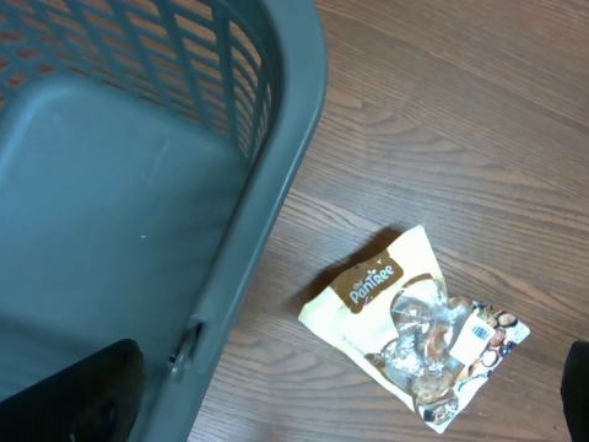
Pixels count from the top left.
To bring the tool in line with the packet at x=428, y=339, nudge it right.
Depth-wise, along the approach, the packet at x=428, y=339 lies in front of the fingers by 249 mm.
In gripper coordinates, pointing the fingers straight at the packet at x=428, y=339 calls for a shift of 84 mm to the right and 221 mm down.
